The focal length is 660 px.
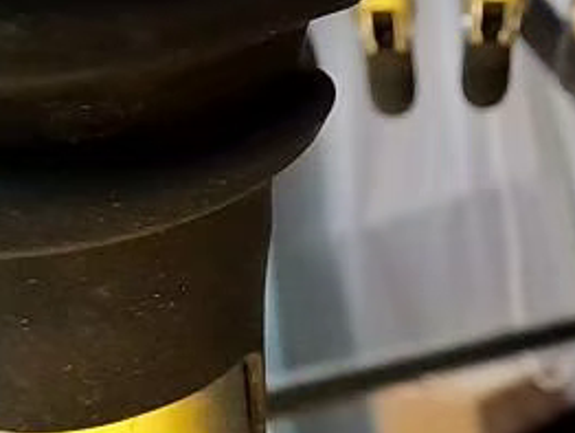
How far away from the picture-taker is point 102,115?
54 millimetres

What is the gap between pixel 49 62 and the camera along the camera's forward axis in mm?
50

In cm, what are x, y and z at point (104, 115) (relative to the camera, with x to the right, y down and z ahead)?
(-1.4, -0.8, 5.4)

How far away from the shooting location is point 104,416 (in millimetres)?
74

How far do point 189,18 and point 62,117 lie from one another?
0.51 inches

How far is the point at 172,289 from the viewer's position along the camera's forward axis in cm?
6.7

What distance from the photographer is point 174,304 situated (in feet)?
0.222

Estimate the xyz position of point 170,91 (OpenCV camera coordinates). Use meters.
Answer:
(-0.009, -0.010, 0.055)

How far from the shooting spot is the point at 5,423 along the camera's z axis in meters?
0.076

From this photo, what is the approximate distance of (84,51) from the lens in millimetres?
49

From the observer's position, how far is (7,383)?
0.072m

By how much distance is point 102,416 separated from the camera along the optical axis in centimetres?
7.4

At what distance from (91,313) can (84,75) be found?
26mm

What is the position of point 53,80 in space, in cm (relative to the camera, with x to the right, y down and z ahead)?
(-1.7, -1.0, 5.1)
